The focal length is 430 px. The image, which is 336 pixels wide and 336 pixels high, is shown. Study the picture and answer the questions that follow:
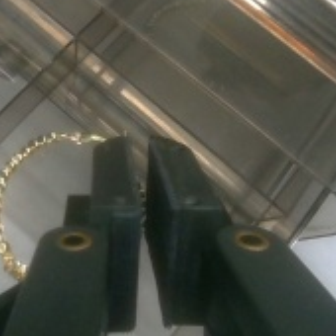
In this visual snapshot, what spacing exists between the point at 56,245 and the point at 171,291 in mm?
23

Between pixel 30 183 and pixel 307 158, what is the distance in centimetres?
9.9

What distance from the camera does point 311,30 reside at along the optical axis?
0.238ft

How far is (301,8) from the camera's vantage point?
7.3 centimetres

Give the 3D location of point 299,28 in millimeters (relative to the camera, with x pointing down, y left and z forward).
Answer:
(-23, -21, 72)

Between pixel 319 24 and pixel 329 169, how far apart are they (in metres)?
0.036

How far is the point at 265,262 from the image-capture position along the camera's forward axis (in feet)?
0.223

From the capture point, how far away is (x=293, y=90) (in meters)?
0.087

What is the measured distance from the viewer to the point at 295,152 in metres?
0.102

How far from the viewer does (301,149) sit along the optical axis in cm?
9.9

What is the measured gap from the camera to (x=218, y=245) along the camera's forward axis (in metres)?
0.070

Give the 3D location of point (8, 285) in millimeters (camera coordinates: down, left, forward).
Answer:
(41, 55, 144)

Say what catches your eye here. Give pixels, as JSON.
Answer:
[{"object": "gold ring-shaped chain", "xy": [22, 202]}]

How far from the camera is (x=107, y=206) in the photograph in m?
0.074

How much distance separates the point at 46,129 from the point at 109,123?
2.5cm
